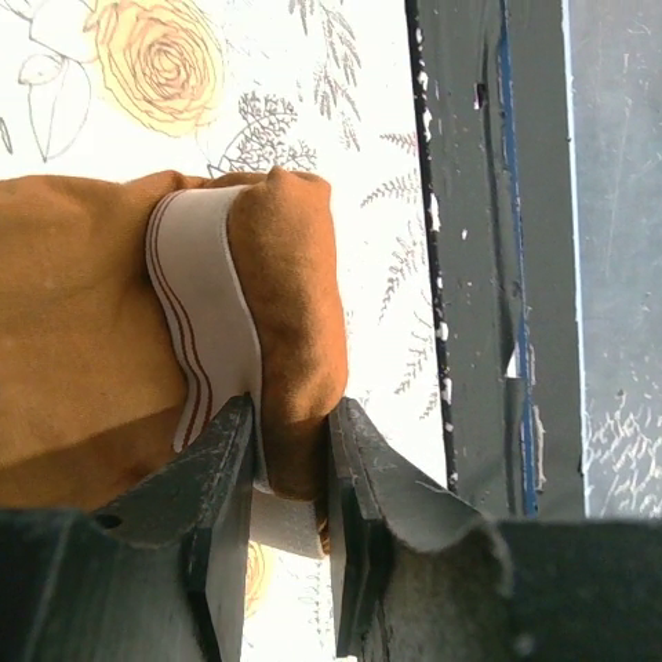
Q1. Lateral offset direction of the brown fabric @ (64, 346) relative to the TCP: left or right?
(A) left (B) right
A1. (A)

